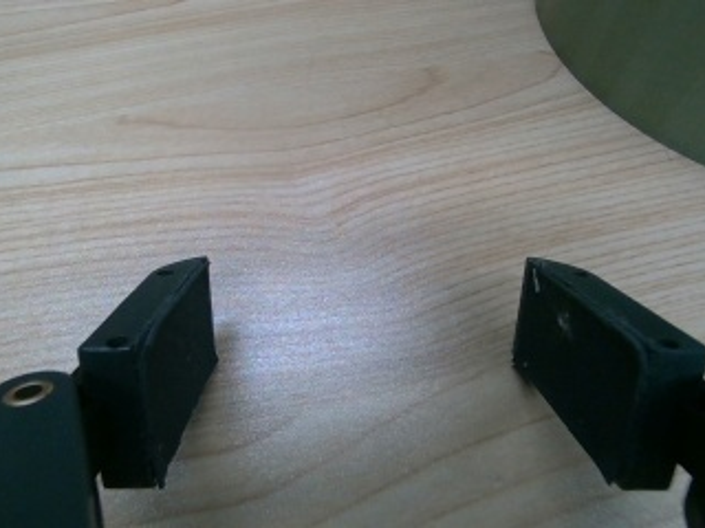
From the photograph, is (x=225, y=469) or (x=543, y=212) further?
(x=543, y=212)

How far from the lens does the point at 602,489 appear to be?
0.097m

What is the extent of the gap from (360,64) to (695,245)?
10.7cm

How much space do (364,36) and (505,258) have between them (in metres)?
0.091

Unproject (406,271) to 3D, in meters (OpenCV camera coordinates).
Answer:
(0.013, 0.002, 0.118)

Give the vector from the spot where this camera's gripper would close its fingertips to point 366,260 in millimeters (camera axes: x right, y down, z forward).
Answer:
(2, -8, 5)

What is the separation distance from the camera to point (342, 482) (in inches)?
3.71

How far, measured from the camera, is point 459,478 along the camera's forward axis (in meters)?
0.096

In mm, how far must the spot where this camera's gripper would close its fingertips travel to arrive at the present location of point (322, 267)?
11

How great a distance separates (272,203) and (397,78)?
0.061 metres

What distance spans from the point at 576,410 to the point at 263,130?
0.347ft

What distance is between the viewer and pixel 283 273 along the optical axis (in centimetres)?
11.6

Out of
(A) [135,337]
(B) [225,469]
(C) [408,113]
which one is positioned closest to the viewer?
(A) [135,337]

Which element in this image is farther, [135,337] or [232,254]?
[232,254]

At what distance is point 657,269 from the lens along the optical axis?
124 millimetres

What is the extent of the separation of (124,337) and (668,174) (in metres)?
0.145

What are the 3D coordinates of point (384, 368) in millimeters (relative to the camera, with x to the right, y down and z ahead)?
(7, 23, 106)

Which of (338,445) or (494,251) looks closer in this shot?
(338,445)

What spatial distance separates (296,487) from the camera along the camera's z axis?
0.305ft

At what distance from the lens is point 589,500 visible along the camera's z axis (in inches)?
3.78

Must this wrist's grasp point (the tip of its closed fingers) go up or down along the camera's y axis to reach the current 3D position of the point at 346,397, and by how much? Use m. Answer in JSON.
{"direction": "down", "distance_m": 0.021}

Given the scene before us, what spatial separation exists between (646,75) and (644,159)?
2.3 cm

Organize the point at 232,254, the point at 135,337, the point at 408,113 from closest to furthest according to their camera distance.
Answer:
the point at 135,337 < the point at 232,254 < the point at 408,113

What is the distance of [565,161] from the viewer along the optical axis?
139 millimetres

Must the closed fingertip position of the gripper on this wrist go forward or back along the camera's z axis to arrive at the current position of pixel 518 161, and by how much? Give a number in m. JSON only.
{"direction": "forward", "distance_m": 0.024}

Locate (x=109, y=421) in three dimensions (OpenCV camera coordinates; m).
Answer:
(-0.034, 0.022, 0.064)

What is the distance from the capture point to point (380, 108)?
0.145 metres
